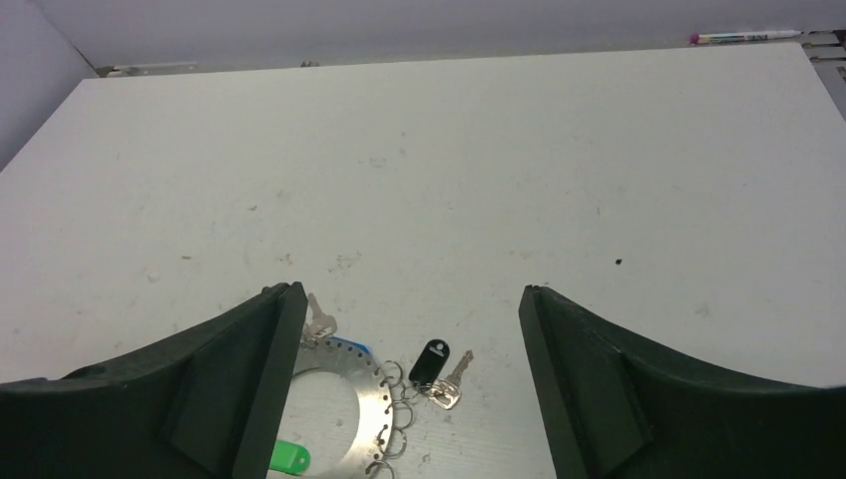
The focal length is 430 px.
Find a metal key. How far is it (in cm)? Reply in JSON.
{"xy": [445, 393], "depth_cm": 36.2}
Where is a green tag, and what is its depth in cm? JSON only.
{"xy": [291, 458], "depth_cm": 34.6}
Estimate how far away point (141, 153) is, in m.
0.620
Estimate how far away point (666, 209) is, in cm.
43.0
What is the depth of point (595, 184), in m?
0.461
